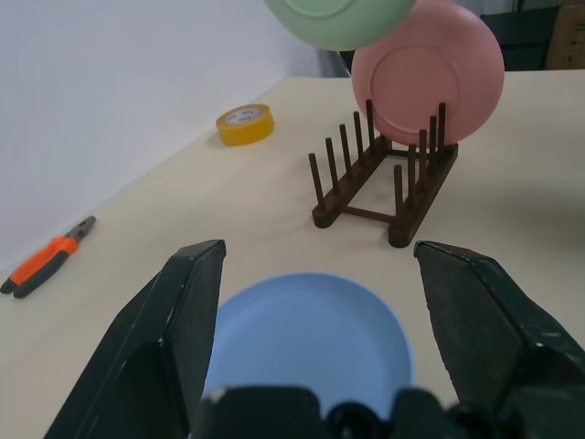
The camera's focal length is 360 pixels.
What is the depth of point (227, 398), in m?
0.05
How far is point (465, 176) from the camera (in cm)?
44.0
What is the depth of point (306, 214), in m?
0.45
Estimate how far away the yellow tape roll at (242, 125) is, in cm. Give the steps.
True span ≈ 10.3 cm
Endpoints: (218, 134), (271, 116)
Apparent span = √((271 − 218)² + (134 − 116)²) = 56 px
Depth = focal length × true span / apparent span = 360 × 10.3 / 56 = 66.2 cm
